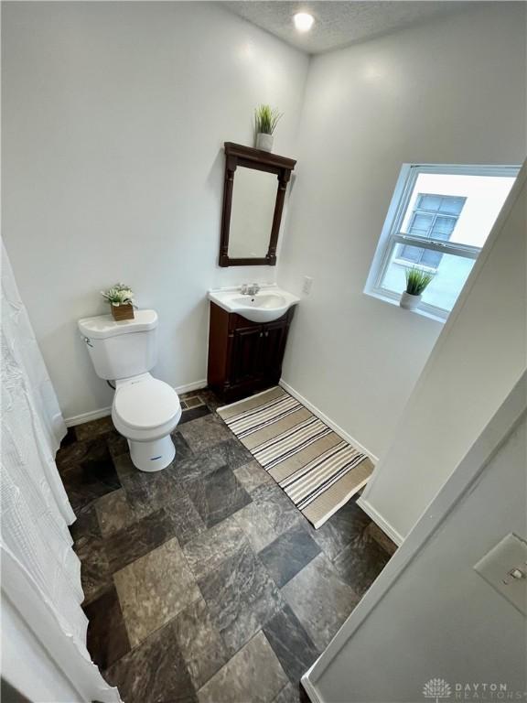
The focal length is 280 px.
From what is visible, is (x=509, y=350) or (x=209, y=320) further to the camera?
(x=209, y=320)

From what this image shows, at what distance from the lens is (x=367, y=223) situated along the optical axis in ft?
5.65

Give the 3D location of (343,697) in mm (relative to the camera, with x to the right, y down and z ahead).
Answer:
(255, 1099, 879)

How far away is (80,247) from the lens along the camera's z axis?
1537 mm

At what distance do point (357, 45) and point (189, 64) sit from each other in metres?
0.97

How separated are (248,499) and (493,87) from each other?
2328 millimetres

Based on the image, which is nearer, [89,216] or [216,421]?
[89,216]

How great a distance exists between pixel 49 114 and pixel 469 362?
2134 mm

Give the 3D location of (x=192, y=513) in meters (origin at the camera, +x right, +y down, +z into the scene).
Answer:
(-0.39, 0.89, 1.52)

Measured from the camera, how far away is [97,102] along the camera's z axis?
4.37ft

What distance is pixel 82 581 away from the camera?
122 centimetres

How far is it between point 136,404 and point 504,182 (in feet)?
7.21

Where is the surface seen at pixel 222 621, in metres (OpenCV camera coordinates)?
(-0.17, 1.13, 1.15)

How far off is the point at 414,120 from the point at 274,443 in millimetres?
2092

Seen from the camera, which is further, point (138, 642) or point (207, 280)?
point (207, 280)

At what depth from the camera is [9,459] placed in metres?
0.78

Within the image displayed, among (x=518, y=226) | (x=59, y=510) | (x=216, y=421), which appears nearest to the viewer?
(x=518, y=226)

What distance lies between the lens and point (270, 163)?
1.92m

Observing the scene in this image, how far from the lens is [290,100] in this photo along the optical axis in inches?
73.3

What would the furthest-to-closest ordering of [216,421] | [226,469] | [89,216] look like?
[216,421]
[226,469]
[89,216]

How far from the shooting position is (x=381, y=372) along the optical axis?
1813mm

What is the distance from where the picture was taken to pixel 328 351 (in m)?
2.14

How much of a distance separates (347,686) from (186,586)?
2.35ft
